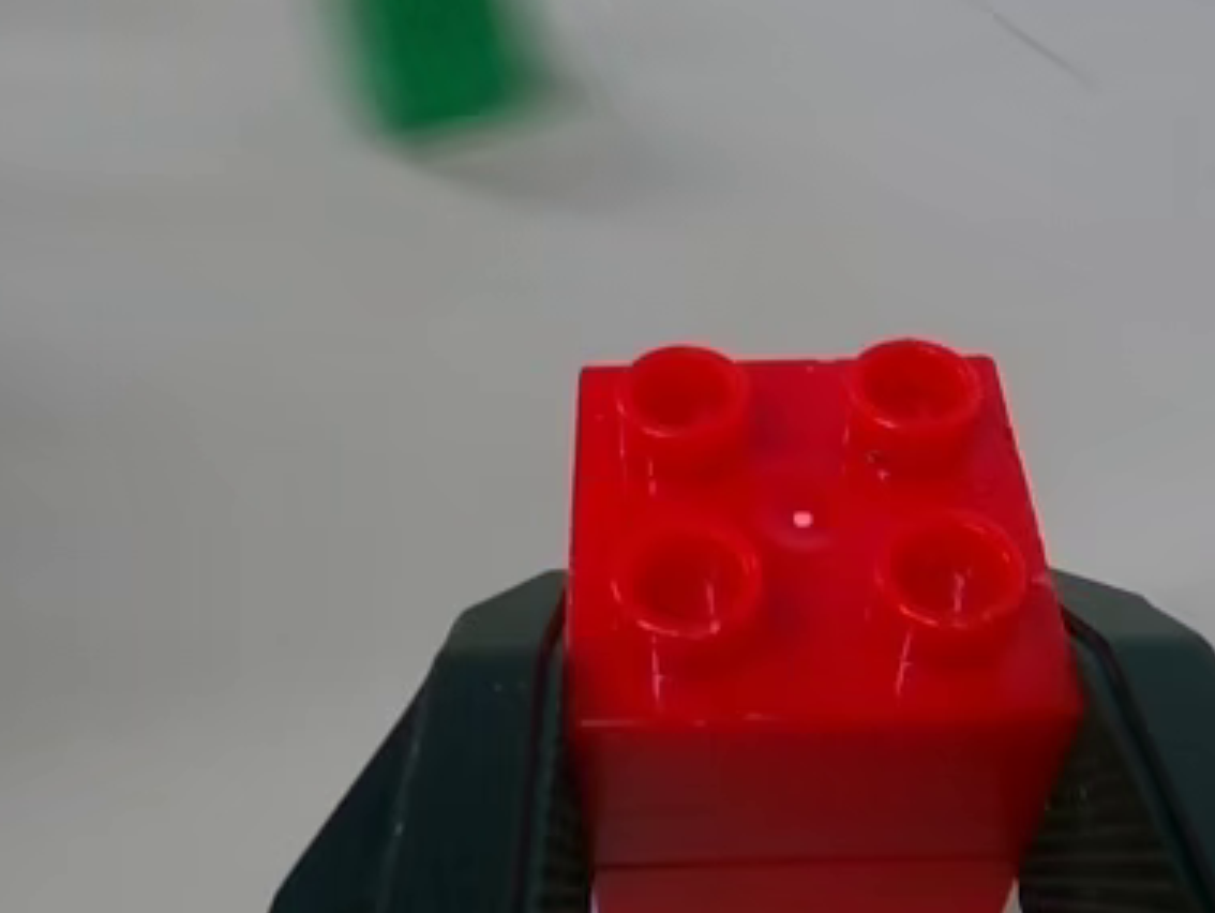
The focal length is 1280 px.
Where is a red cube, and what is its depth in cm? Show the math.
Location: (824, 686)
Opposite edges: (566, 658), (1064, 644)
Size in pixels = sqrt((1064 - 566)**2 + (658 - 644)**2) = 498 px
True size ~ 2.9 cm
Distance = focal length * true size / size in pixels = 1280 * 2.9 / 498 = 7.5 cm
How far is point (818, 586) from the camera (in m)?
0.078
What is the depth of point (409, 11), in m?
0.218
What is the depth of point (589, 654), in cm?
7.5
